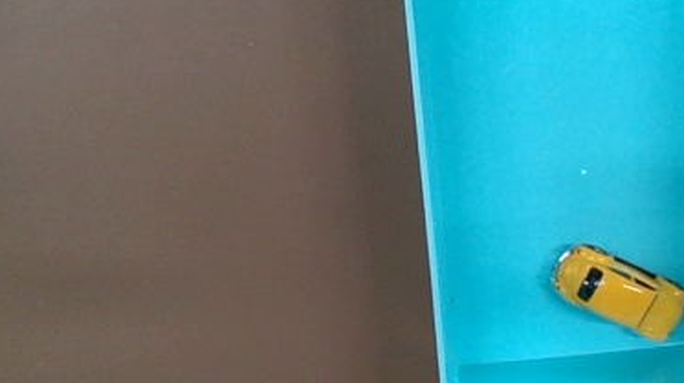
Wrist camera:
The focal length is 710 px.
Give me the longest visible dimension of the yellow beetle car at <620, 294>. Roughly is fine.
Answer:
11 cm, roughly.
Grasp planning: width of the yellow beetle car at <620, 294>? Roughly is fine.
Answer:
About 4 cm.
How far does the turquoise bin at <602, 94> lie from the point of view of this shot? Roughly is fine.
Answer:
Estimated at 53 cm.
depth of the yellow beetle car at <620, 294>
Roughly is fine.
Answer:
Close to 53 cm.
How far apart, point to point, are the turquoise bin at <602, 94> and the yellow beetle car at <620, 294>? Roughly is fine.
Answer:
Roughly 15 cm in a straight line.
